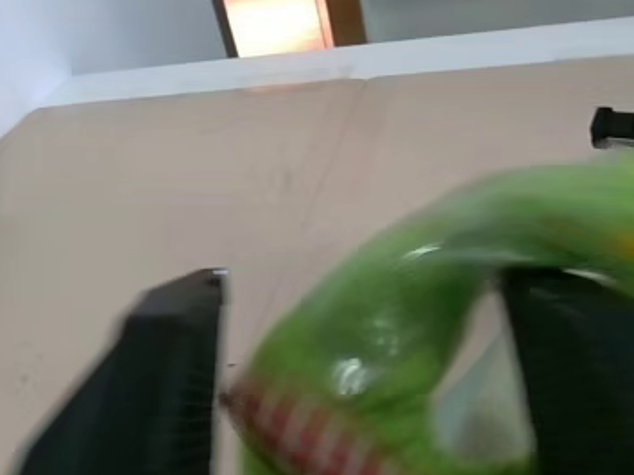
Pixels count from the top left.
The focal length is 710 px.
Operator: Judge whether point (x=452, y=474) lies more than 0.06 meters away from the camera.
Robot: Yes
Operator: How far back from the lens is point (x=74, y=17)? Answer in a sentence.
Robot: The distance between the lens and point (x=74, y=17) is 87.9 centimeters.
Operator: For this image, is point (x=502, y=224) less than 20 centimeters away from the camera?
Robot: Yes
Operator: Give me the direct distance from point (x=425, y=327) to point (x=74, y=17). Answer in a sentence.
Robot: The real-world distance between point (x=425, y=327) and point (x=74, y=17) is approximately 89.3 centimeters.
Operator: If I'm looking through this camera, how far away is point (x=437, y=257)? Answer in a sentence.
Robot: Looking through the camera, point (x=437, y=257) is about 9.8 centimeters away.
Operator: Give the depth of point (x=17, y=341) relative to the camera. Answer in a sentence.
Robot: The camera sees point (x=17, y=341) at a depth of 45.4 centimeters.
